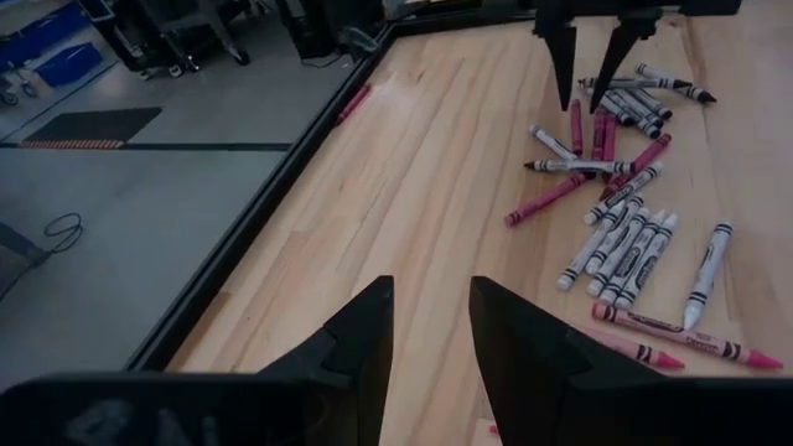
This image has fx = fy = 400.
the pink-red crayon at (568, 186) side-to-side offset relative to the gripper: Right 13 centimeters
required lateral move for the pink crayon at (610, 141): Right
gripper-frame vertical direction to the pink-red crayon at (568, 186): Down
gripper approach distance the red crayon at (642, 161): 23 centimeters
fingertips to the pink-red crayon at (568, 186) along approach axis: 23 centimeters
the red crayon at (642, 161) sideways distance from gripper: Right 19 centimeters
